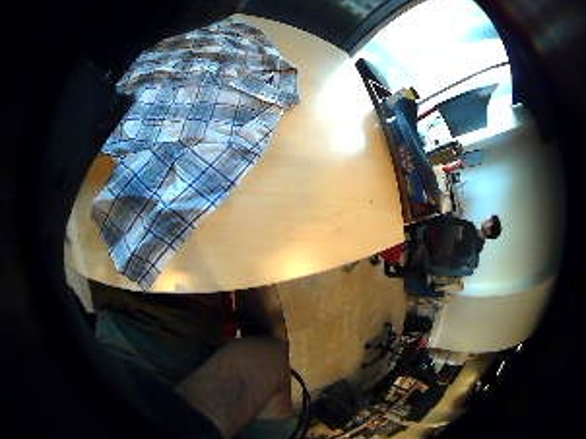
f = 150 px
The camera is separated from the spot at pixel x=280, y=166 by 20.6 cm.
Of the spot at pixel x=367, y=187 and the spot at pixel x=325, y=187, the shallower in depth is the spot at pixel x=325, y=187.
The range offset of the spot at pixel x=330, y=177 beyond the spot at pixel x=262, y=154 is 5.5 cm.
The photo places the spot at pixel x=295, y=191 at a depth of 21.5 cm.
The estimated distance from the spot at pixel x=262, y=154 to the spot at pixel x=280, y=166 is 3.0 cm.
